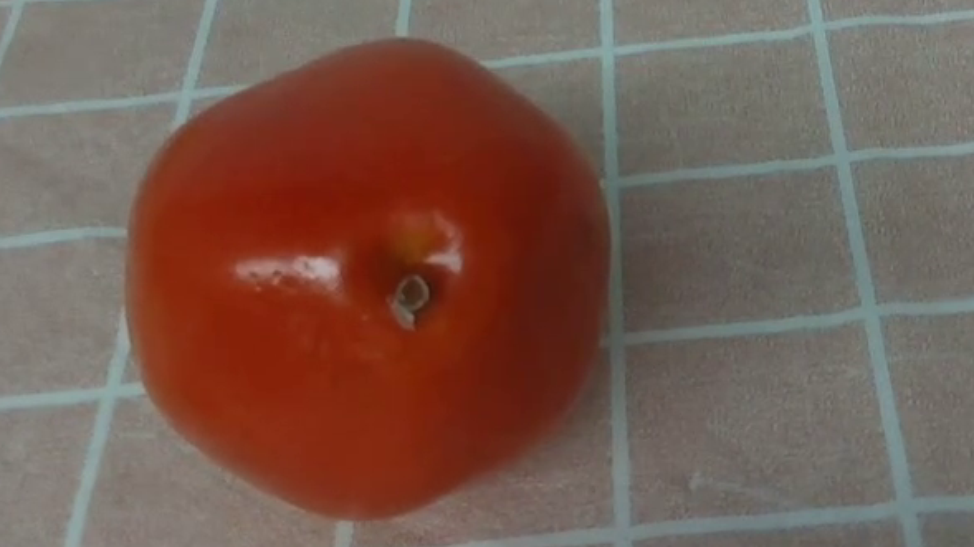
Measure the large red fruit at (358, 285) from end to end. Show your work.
True size ≈ 7.8 cm
Edge pixels: (145, 389), (593, 171)
Size in the image = √((593 - 145)² + (389 - 171)²) = 498 px
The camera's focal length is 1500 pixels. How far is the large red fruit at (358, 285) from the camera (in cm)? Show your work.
Distance = focal length × true size / size in the image = 1500 × 7.8 / 498 = 23.5 cm
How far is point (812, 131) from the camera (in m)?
0.32
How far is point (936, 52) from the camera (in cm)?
33.4
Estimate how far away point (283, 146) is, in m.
0.23
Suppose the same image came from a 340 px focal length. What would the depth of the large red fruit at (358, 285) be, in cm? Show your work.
Distance = focal length × true size / size in the image = 340 × 7.8 / 498 = 5.3 cm
